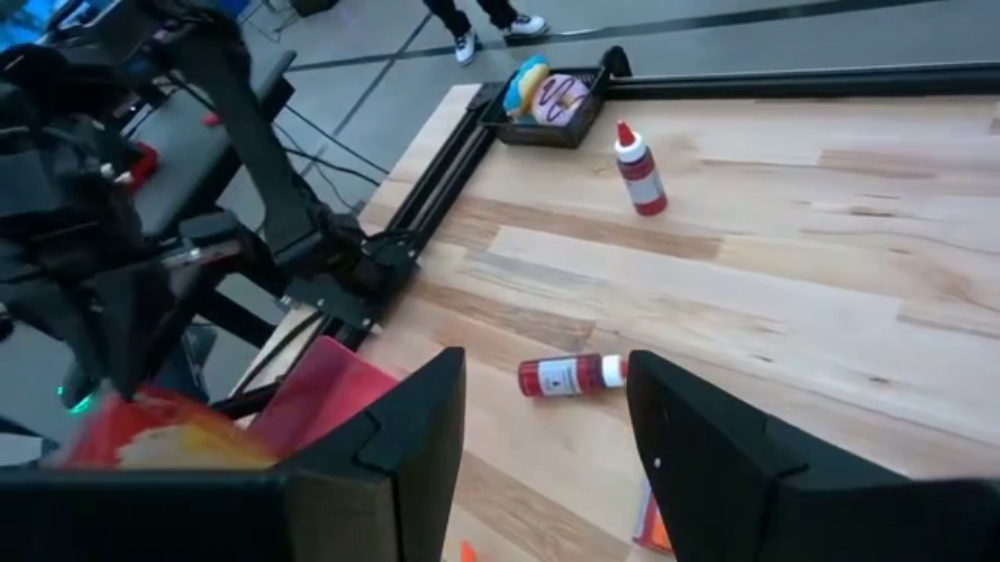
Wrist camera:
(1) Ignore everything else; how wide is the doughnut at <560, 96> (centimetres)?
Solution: 5.5 centimetres, roughly.
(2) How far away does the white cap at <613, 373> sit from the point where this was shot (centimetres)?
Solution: About 44.6 centimetres.
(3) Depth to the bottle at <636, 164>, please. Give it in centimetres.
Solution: I'd say 50.2 centimetres.
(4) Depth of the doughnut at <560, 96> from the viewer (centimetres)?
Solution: The camera is 66.0 centimetres from the doughnut at <560, 96>.
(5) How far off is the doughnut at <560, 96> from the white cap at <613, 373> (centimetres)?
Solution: It's about 38.9 centimetres.
